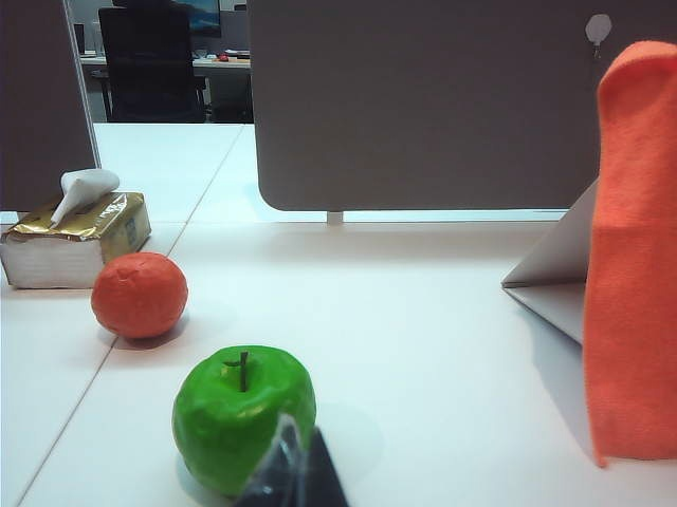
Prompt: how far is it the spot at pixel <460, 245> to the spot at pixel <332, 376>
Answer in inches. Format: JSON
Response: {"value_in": 11.9}

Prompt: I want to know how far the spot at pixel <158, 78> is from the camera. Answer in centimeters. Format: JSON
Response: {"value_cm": 275.8}

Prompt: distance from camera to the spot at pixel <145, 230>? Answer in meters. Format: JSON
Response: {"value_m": 0.586}

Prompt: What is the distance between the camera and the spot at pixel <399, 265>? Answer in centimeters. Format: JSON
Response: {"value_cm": 55.8}

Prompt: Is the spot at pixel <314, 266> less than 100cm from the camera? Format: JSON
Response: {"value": true}

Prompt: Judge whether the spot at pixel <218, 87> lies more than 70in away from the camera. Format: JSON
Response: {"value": true}

